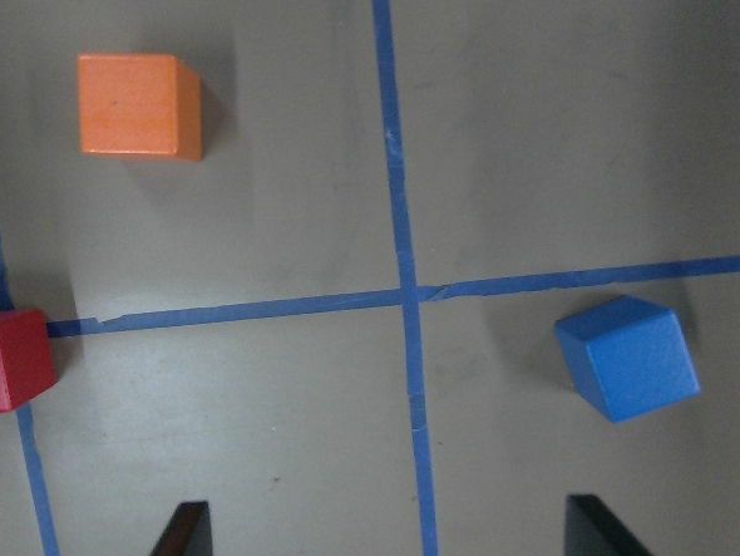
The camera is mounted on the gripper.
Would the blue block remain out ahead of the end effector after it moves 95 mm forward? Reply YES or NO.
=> YES
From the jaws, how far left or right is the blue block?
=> 135 mm to the right
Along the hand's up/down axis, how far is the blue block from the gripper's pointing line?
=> 17 mm up
